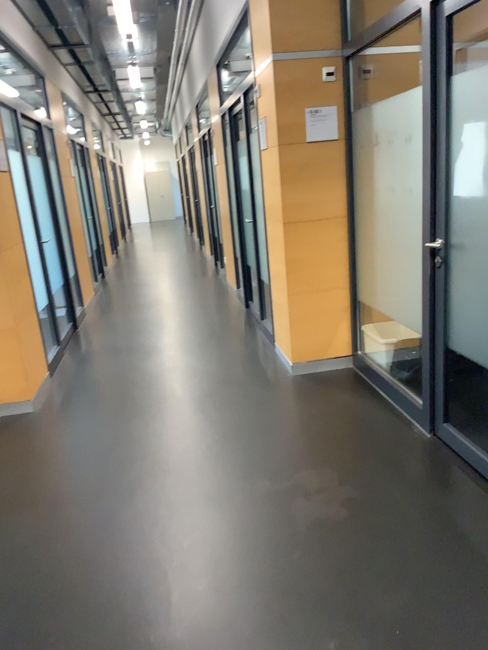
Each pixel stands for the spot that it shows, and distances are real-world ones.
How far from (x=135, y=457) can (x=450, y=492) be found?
1587 mm

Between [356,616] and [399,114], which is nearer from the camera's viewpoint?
[356,616]

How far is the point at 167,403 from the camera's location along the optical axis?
361 centimetres

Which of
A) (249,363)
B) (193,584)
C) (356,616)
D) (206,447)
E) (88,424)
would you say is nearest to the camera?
(356,616)

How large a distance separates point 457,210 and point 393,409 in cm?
126

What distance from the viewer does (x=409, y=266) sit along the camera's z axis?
3.68 meters

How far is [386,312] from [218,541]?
2168 mm

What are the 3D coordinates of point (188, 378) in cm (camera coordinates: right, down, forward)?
(-42, 41, 405)

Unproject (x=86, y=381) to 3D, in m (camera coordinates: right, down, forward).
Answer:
(-1.22, 0.44, 4.17)

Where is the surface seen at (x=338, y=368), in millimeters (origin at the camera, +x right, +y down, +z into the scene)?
(676, 328, 3949)

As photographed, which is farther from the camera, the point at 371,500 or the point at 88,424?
the point at 88,424

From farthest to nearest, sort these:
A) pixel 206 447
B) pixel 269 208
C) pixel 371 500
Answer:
pixel 269 208 > pixel 206 447 > pixel 371 500

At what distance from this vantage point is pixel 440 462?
2.62 metres

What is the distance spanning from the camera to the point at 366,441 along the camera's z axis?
287cm

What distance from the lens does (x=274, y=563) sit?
2033mm

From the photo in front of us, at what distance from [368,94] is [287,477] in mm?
2504

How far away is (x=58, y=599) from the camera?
76.7 inches

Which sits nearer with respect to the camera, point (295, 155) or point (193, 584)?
point (193, 584)

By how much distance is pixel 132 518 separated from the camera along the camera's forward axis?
239cm

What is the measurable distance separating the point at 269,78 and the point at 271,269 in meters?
1.22

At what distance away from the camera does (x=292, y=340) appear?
3.90m

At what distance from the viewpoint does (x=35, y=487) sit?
2.71 m

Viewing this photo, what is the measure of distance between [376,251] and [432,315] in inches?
45.6
